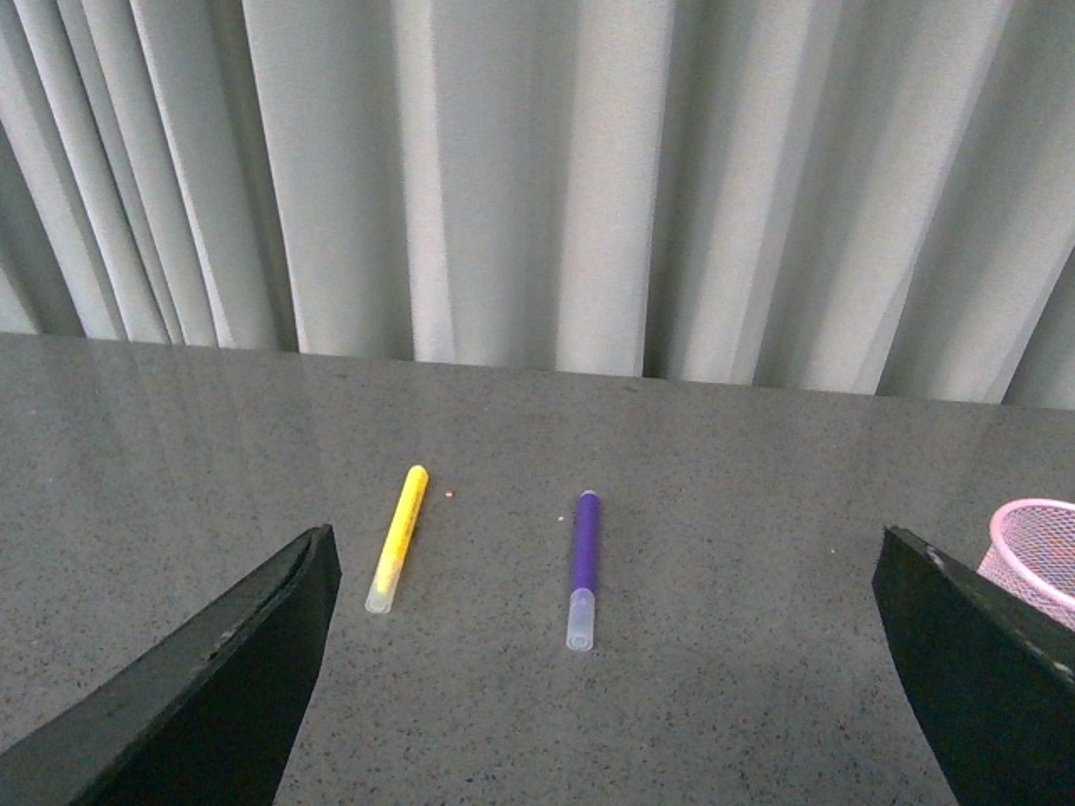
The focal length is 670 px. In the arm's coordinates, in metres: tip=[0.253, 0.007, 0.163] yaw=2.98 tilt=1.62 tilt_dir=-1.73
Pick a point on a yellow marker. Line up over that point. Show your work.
Yellow marker: at (398, 538)
Going straight down, the gripper lands: below the picture
Error right in the picture ≈ -0.095 m
Error up in the picture ≈ 0.277 m
Picture right, in the arm's axes = (cos(yaw), sin(yaw)) = (cos(2.98), sin(2.98)) = (-0.987, 0.161)
Picture up, in the arm's axes = (-sin(yaw), cos(yaw)) = (-0.161, -0.987)
Move = error right * picture right + error up * picture up = -0.095 * (-0.987, 0.161) + 0.277 * (-0.161, -0.987) = (0.049, -0.289) m
New position = tip + move = (0.253, 0.007) + (0.049, -0.289) = (0.302, -0.282) m
Length of the move = sqrt(0.049^2 + (-0.289)^2) = 0.293 m
Lined up already (within 0.02 m)? 0.293 >= 0.02, so no
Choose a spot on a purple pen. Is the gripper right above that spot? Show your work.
Purple pen: at (583, 570)
Going straight down, the gripper lands: below the picture
Error right in the picture ≈ 0.027 m
Error up in the picture ≈ 0.258 m
Picture right, in the arm's axes = (cos(yaw), sin(yaw)) = (cos(2.98), sin(2.98)) = (-0.987, 0.161)
Picture up, in the arm's axes = (-sin(yaw), cos(yaw)) = (-0.161, -0.987)
Move = error right * picture right + error up * picture up = 0.027 * (-0.987, 0.161) + 0.258 * (-0.161, -0.987) = (-0.068, -0.250) m
New position = tip + move = (0.253, 0.007) + (-0.068, -0.250) = (0.185, -0.243) m
Length of the move = sqrt((-0.068)^2 + (-0.250)^2) = 0.259 m
Lined up (within 0.02 m)? 0.259 >= 0.02, so no
